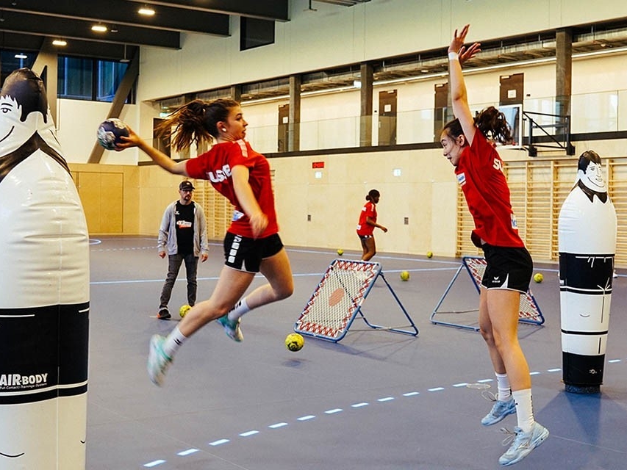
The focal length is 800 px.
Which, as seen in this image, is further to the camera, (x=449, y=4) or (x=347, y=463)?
(x=449, y=4)

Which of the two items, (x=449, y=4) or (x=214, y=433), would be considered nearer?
(x=214, y=433)

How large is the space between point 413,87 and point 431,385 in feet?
80.8

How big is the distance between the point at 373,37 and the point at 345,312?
1976cm

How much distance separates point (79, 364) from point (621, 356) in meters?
7.16

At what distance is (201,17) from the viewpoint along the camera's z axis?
32.3 meters

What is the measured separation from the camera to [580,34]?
22762mm

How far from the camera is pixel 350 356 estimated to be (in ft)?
27.9

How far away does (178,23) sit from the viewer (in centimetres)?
3114

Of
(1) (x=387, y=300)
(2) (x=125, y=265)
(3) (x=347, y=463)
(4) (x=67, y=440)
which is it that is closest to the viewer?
(4) (x=67, y=440)

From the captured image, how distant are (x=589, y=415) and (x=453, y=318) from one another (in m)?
5.34

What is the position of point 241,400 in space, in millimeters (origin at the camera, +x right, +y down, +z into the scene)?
(-573, 1319, 6353)

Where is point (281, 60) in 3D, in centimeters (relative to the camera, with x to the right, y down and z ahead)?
(-126, -683, 3122)

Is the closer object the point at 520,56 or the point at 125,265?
the point at 125,265

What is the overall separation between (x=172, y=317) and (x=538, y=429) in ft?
23.6

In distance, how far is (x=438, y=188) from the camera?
82.3ft

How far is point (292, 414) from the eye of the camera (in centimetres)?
594

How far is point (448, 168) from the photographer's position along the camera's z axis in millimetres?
24761

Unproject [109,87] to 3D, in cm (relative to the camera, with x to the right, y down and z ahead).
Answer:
(-994, -723, 3903)

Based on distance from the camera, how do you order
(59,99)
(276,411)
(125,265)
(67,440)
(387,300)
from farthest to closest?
(59,99), (125,265), (387,300), (276,411), (67,440)

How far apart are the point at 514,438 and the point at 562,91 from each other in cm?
1924

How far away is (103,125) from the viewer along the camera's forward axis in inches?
182

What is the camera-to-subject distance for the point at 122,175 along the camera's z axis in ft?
126
